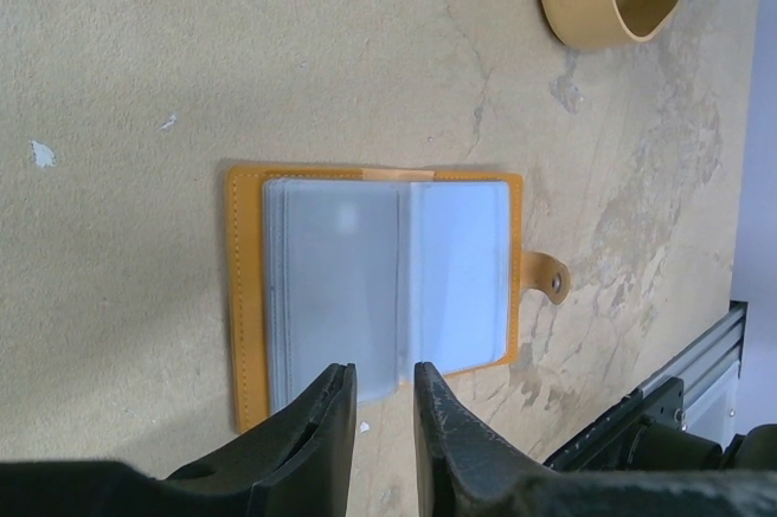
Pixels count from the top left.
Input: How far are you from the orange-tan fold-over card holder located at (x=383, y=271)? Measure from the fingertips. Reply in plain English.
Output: Straight-line range from the fingertips to the orange-tan fold-over card holder: 0.076 metres.
